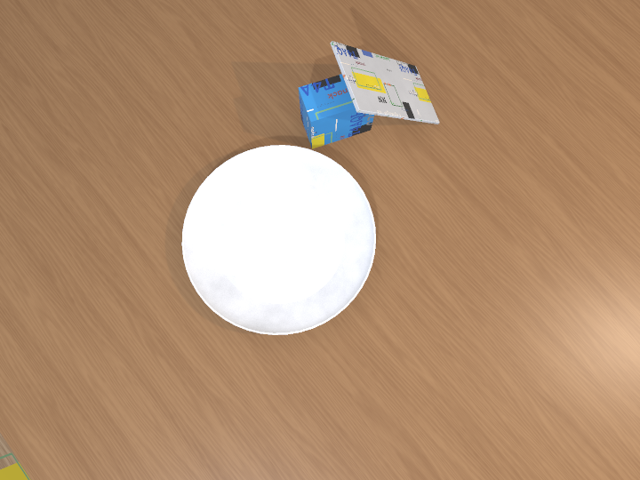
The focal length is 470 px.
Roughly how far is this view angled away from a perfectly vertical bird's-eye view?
around 12°
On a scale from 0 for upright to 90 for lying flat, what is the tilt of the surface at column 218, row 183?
around 64°
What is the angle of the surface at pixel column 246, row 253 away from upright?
around 90°
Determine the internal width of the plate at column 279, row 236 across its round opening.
around 0.21 m
